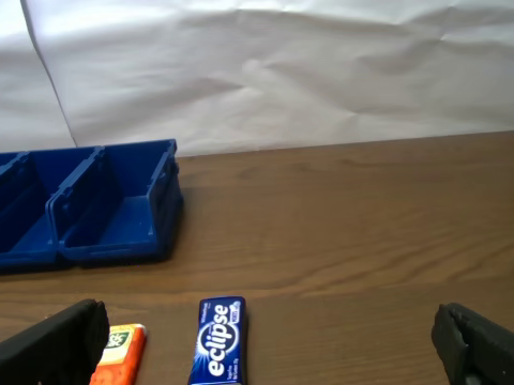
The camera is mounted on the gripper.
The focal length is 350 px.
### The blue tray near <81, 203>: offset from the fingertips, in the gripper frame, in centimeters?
Left: 21.7 centimeters, then down: 11.6 centimeters, then forward: 25.8 centimeters

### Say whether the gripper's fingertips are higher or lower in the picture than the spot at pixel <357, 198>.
Lower

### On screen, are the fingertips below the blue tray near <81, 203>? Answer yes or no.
Yes

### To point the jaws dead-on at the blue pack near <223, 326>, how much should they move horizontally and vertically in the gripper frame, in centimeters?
Left: 4.0 centimeters, then down: 13.7 centimeters

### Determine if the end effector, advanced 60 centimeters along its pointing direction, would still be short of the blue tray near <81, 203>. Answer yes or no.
No

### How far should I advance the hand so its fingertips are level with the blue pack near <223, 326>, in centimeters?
11.0 centimeters

